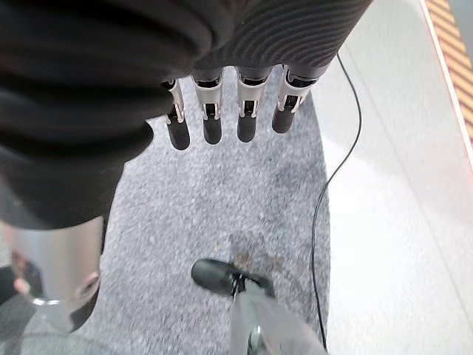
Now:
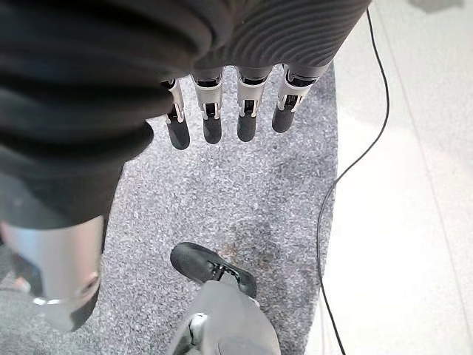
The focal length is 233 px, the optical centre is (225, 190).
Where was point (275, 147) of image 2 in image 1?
[270, 159]
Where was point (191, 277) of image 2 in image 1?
[214, 290]
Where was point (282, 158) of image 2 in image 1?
[278, 169]
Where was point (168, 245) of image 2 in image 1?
[188, 264]
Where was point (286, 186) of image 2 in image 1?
[285, 193]
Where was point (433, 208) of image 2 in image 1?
[412, 195]
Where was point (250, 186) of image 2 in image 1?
[253, 197]
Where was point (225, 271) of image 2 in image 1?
[246, 280]
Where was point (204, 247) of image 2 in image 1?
[220, 261]
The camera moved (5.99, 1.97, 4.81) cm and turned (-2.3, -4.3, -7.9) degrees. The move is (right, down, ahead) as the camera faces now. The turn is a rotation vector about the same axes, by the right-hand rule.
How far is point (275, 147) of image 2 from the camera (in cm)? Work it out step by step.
Same point in image 1: (270, 159)
Lens distortion: small
Corrected for the turn = (270, 159) rotated by (2.3, 4.3, 7.9) degrees = (293, 157)
Parallax in x = 293 - 275 = 18 px
Pixels from centre = 293 - 225 = 68 px
Depth = (focal length * move right - pixels from centre * move ahead) / parallax = (233 * 5.99 - 68 * 4.81) / 18 = (1395.67 - 327.08) / 18 = 1068.59 / 18 = 59.4 cm
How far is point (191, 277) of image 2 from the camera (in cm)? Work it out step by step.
Same point in image 1: (214, 290)
Lens distortion: small
Corrected for the turn = (214, 290) rotated by (2.3, 4.3, 7.9) degrees = (219, 278)
Parallax in x = 219 - 191 = 28 px
Pixels from centre = 219 - 225 = -6 px
Depth = (focal length * move right - pixels from centre * move ahead) / parallax = (233 * 5.99 - (-6) * 4.81) / 28 = (1395.67 - (-28.86)) / 28 = 1424.53 / 28 = 50.9 cm
